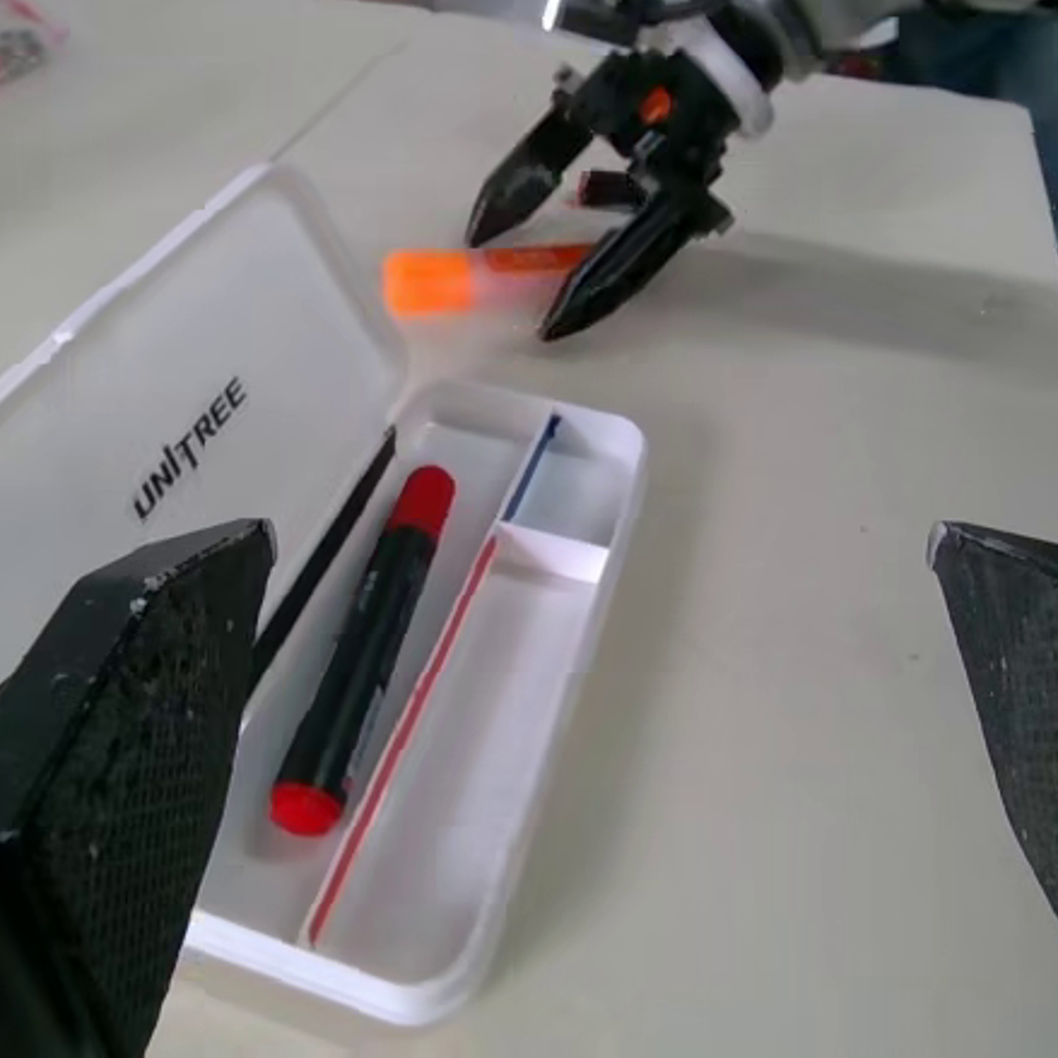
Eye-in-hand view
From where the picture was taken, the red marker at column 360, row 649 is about 25.7 cm away.
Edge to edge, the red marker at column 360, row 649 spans 1.6 cm.
